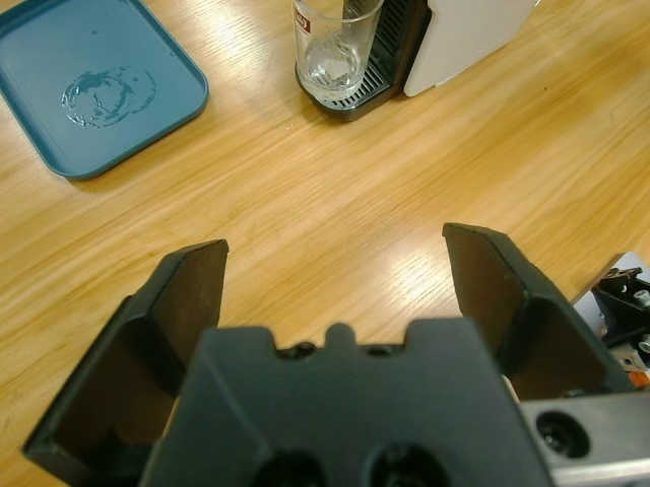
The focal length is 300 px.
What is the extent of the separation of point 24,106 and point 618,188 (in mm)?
640

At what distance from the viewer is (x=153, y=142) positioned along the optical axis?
29.5 cm

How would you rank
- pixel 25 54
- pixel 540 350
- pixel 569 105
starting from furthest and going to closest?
pixel 569 105 > pixel 25 54 > pixel 540 350

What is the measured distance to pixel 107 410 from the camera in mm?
62

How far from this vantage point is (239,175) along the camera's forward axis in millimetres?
297

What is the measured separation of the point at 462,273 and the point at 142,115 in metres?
0.338

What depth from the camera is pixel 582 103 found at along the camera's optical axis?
0.360 m

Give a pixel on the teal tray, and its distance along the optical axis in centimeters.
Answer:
(92, 82), 30.0 centimeters

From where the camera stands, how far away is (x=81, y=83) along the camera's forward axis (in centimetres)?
29.9

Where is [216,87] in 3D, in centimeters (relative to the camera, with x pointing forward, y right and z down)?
(31.6, -12.1, -18.4)

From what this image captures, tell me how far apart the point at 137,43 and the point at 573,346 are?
440 mm

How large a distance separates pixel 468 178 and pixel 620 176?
190 millimetres

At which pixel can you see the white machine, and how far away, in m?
(477,35), 0.301 m

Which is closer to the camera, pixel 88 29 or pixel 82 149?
pixel 82 149

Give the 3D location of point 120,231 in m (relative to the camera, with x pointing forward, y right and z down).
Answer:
(0.274, -0.192, -0.028)

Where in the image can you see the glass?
(335, 46)

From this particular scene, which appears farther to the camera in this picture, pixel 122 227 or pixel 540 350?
pixel 122 227

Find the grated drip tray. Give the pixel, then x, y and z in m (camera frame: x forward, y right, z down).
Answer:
(361, 96), at (0.301, 0.029, -0.166)

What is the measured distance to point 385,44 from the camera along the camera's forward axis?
0.282 meters

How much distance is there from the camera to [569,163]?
0.339 meters

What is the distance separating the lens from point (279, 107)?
1.044 ft
